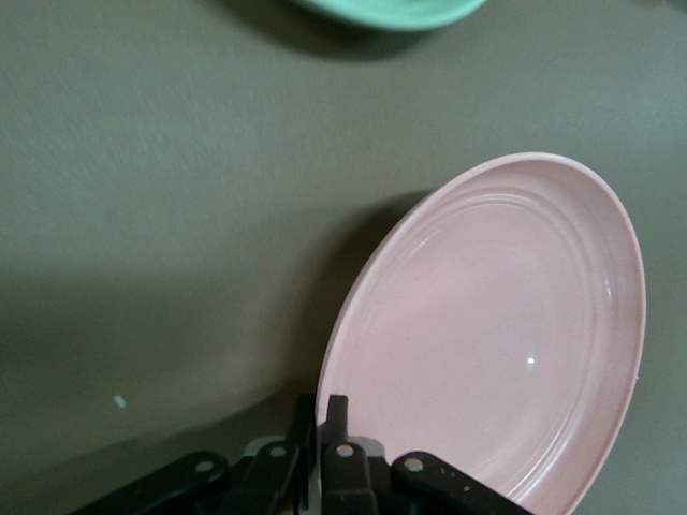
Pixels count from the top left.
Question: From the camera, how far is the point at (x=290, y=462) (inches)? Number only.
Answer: 4.5

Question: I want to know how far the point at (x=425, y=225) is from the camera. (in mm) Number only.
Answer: 172

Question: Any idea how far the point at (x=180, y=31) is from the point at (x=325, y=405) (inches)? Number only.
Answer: 5.4

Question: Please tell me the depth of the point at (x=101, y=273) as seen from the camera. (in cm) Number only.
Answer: 13.3

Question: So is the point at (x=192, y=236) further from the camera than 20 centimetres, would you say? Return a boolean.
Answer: False

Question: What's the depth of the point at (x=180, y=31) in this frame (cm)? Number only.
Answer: 14.1

